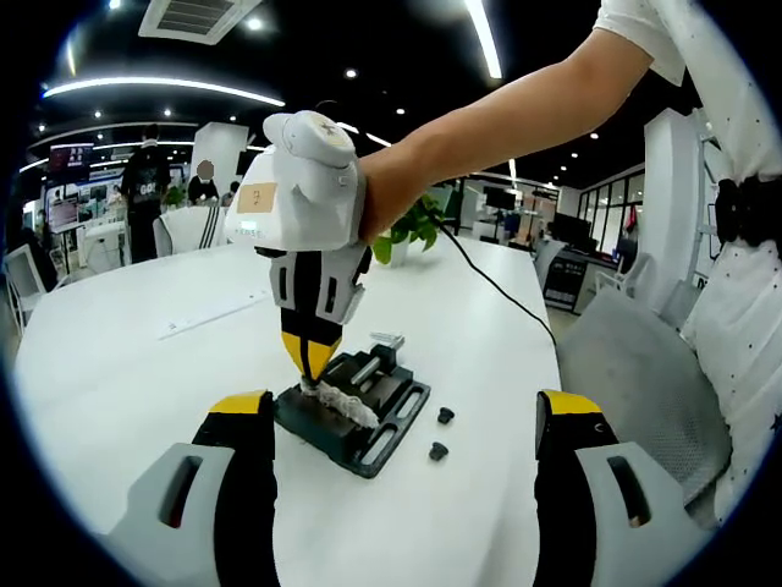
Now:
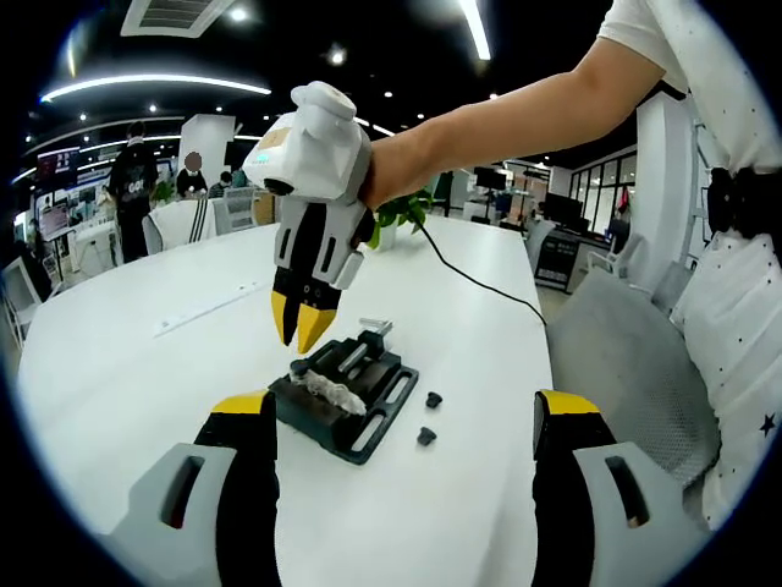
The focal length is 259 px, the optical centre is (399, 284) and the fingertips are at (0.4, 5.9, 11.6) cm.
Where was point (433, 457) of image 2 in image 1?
[444, 471]
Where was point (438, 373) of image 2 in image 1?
[449, 389]
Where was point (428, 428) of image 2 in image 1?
[440, 443]
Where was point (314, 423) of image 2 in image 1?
[324, 435]
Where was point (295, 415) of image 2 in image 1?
[303, 425]
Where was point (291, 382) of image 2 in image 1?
[302, 392]
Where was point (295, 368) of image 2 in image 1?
[306, 378]
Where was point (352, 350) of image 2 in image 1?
[364, 363]
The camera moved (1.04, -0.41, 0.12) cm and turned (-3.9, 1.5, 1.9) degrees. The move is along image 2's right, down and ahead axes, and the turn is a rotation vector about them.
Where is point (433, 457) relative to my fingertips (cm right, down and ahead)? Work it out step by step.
Match in image 1: (444, 471)
Lens distortion: too large to triangulate
Depth ≈ 21.1 cm
Right of the camera ≈ 3.4 cm
Down from the camera ≈ 17.0 cm
Offset = (right, down, depth) - fingertips = (3.4, 17.0, 21.1) - (0.4, 5.9, 11.6) = (3.0, 11.1, 9.5) cm
Between the fingers? no
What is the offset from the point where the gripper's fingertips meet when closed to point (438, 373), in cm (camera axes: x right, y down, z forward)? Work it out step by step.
Match in image 1: (449, 389)
Lens distortion: small
Corrected for the turn = (449, 389) rotated by (3.9, -1.5, -1.9) degrees = (444, 367)
Shift in x = 444 - 438 = 6 px, too small to triangulate
Depth ≈ 33.6 cm
Right of the camera ≈ 5.3 cm
Down from the camera ≈ 12.1 cm
Offset = (right, down, depth) - fingertips = (5.3, 12.1, 33.6) - (0.4, 5.9, 11.6) = (4.9, 6.2, 22.0) cm
Between the fingers? no
